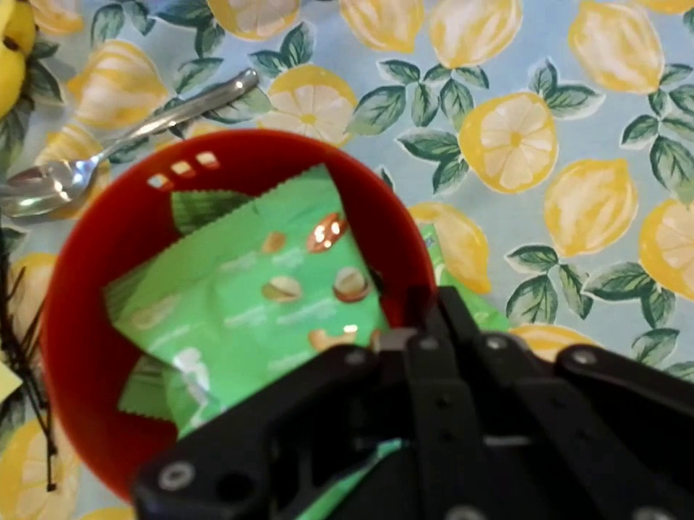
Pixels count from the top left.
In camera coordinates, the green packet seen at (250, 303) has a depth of 15.3 centimetres.
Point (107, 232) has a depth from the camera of 16.0 centimetres.
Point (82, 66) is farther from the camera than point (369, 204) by 23.7 centimetres.
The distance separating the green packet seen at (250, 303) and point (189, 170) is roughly 5.2 centimetres.
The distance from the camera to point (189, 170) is 17.2 centimetres.
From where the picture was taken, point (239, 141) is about 16.5 centimetres away.
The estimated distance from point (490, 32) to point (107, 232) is 36.9 centimetres.
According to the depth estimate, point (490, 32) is 42.6 centimetres from the camera.
